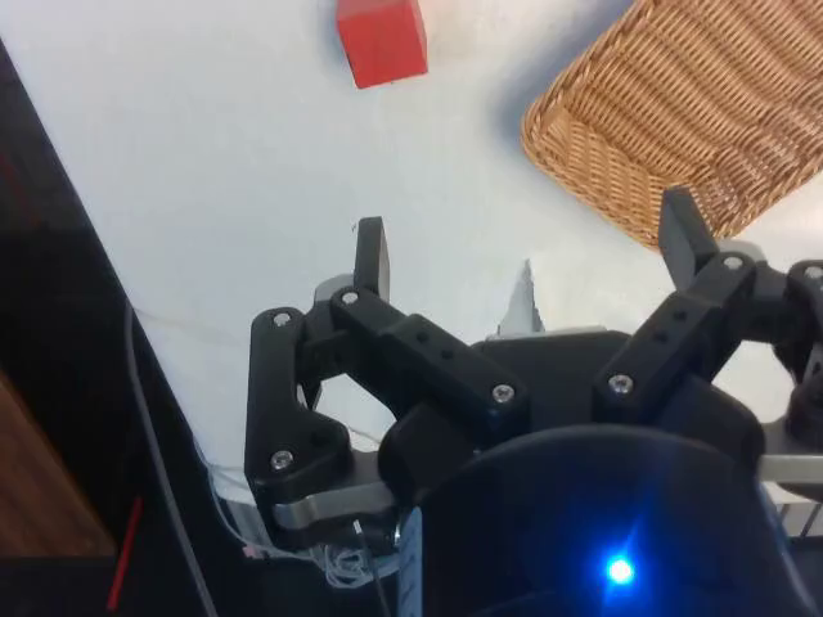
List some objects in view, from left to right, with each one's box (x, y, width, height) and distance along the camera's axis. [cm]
1. red block: [337, 0, 90, 89], 50.2 cm
2. brown wicker basket: [522, 0, 301, 247], 57.2 cm

